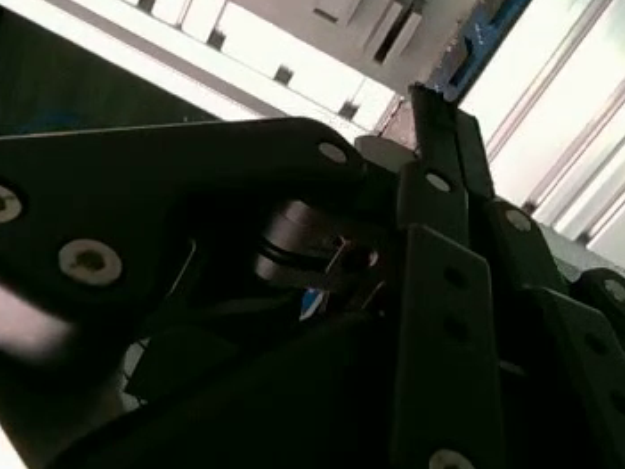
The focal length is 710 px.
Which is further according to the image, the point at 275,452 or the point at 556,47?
the point at 556,47

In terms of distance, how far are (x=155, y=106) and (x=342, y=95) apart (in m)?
0.99

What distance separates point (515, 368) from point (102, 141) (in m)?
0.06

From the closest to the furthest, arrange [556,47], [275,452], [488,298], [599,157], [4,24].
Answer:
[275,452], [488,298], [556,47], [599,157], [4,24]

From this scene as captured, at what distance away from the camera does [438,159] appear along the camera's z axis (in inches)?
5.26

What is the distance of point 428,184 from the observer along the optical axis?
12.2cm

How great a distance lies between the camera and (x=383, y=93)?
371 millimetres

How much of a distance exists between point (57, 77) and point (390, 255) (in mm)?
1327

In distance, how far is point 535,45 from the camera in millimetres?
342

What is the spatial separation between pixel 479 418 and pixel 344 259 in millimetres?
44

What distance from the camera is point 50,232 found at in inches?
3.10

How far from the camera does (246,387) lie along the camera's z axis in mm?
76

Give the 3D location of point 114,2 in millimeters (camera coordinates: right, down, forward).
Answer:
(-102, -120, 369)

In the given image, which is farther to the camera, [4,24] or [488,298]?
[4,24]

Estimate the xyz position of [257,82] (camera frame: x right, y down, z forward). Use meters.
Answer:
(-0.029, -0.082, 0.381)

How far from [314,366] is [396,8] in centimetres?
26.4

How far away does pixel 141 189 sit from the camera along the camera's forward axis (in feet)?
0.30

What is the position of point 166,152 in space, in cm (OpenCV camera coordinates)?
(-2.0, -1.1, 9.8)

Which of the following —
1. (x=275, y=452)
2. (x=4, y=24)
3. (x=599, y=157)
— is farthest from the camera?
(x=4, y=24)

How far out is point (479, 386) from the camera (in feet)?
0.26

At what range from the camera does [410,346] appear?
0.263 ft

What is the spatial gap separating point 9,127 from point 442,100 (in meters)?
1.39

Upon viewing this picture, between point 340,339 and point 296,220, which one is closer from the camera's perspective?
point 340,339
